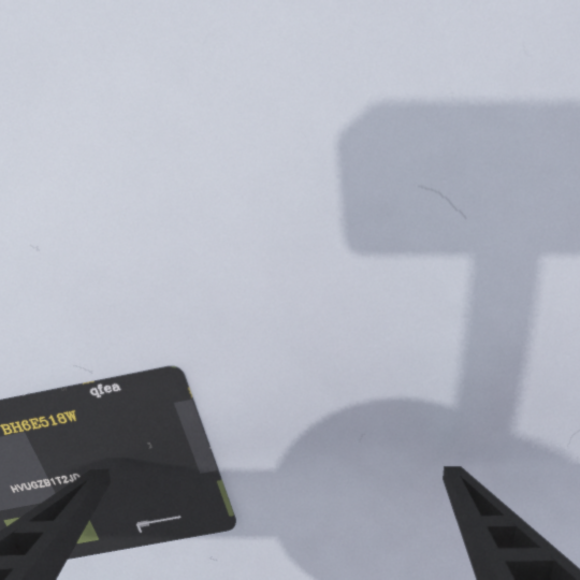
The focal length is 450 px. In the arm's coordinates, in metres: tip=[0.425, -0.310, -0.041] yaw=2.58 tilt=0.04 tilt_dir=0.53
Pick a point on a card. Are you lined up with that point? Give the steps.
Card: at (74, 439)
Going straight down, the gripper lands at: (280, 459)
Offset right in the image ≈ -0.054 m
Offset up in the image ≈ 0.006 m
Image right, in the arm's axes = (cos(yaw), sin(yaw)) = (cos(2.58), sin(2.58)) = (-0.846, 0.533)
Image up, in the arm's axes = (-sin(yaw), cos(yaw)) = (-0.533, -0.846)
Move = offset right · image right + offset up · image up = -0.054 · (-0.846, 0.533) + 0.006 · (-0.533, -0.846) = (0.042, -0.034) m
Target = tip + move = (0.425, -0.310) + (0.042, -0.034) = (0.467, -0.344) m
Distance to move = √(0.042² + (-0.034)²) = 0.054 m
Lined up (within 0.02 m)? 0.054 ≥ 0.02, so no
